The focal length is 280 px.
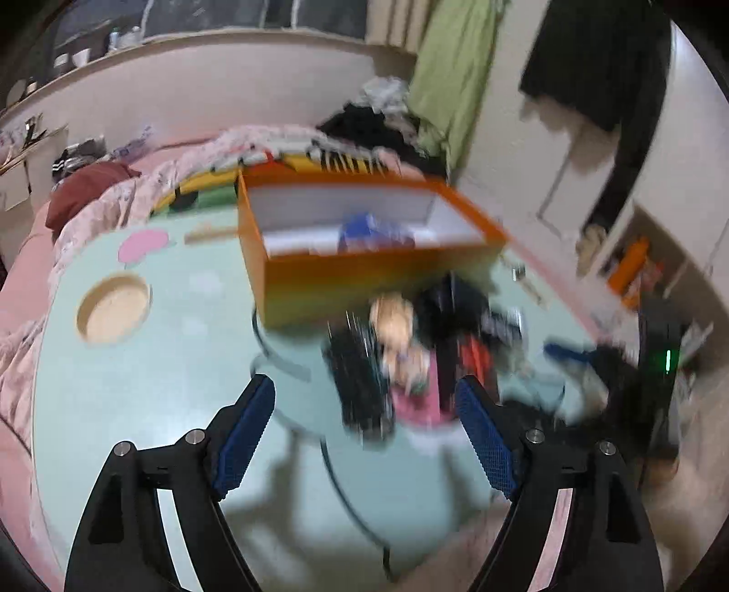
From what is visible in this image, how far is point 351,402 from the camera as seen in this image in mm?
151

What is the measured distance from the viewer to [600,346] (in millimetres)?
216

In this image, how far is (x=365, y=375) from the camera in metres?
0.156

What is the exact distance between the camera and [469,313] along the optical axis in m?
0.192

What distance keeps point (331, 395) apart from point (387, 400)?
3.8 cm

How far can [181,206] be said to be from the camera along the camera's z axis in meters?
0.255

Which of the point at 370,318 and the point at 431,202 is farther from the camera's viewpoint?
the point at 431,202

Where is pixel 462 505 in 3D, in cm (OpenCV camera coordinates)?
(6.1, 12.2, 13.3)

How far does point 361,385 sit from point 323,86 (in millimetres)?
1480

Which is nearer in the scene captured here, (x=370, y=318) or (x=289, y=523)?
(x=289, y=523)

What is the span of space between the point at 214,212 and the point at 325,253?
0.198 metres

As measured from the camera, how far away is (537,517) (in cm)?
4.0

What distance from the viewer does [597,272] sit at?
69.6cm

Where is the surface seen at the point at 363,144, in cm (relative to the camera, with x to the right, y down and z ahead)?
(0.1, -64.6, 98.8)

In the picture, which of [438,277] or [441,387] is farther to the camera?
[438,277]

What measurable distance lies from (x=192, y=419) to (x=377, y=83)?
5.143 feet

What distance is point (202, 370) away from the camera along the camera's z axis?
15.5cm
